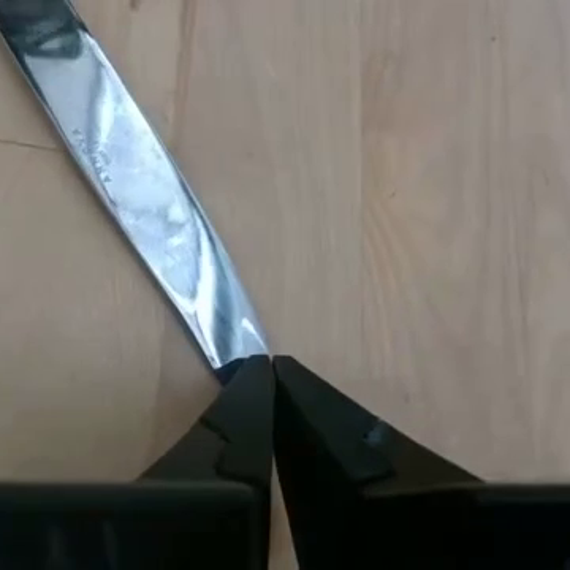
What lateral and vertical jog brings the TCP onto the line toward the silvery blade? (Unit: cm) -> The offset is 3.0 centimetres left and 4.2 centimetres up.
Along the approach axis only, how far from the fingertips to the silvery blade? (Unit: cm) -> Roughly 1.6 centimetres ahead of the tips.
